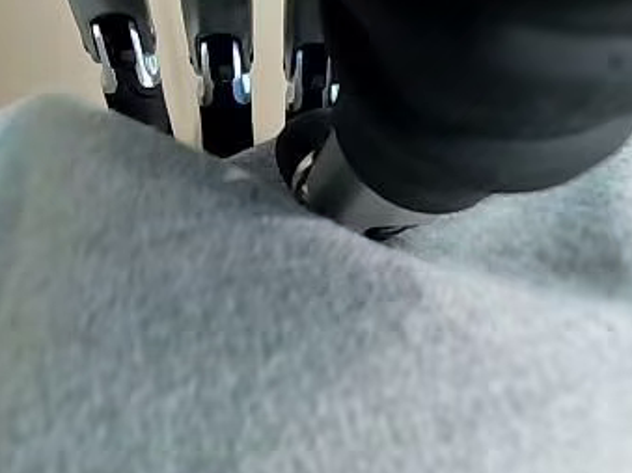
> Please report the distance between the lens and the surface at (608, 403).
105 millimeters
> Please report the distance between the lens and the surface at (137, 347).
96 millimeters
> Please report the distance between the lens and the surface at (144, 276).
101 millimeters
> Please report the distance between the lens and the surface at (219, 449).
89 millimeters
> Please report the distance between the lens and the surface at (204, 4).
141 millimeters
